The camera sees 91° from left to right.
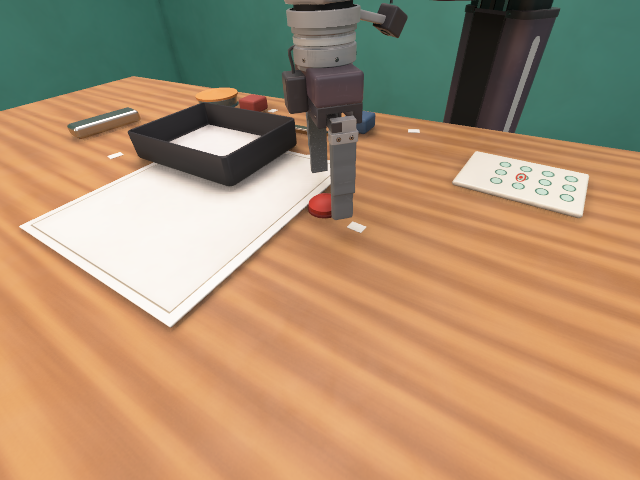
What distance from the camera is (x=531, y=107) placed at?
1.874 metres

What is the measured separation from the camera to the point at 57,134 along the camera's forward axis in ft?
2.301

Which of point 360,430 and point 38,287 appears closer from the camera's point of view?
point 360,430

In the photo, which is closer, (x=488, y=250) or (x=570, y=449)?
(x=570, y=449)

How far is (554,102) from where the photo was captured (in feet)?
5.918

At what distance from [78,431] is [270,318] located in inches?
6.32

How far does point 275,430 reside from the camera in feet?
0.738

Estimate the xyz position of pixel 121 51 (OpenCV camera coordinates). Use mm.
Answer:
(-1743, -1655, 2766)

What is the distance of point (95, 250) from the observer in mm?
385

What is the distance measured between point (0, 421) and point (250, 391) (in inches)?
7.41

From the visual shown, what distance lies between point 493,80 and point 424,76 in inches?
56.47

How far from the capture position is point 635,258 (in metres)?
0.337

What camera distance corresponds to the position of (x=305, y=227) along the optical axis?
40.4 centimetres

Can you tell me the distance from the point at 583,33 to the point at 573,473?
7.120 feet

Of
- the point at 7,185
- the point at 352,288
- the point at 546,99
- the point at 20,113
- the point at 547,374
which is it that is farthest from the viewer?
the point at 546,99

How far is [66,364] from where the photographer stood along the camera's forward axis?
0.892 ft

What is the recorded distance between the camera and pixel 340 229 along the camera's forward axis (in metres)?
0.397

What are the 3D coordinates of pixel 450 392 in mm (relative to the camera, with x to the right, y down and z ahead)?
(99, 116, 240)

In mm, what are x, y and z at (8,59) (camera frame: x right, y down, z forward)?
(-2174, -1259, 2198)

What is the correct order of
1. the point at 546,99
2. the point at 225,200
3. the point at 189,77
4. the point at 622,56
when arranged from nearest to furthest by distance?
1. the point at 225,200
2. the point at 622,56
3. the point at 546,99
4. the point at 189,77

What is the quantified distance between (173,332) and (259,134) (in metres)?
0.442

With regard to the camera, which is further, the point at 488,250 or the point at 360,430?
the point at 488,250

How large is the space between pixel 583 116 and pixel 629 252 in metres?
1.962
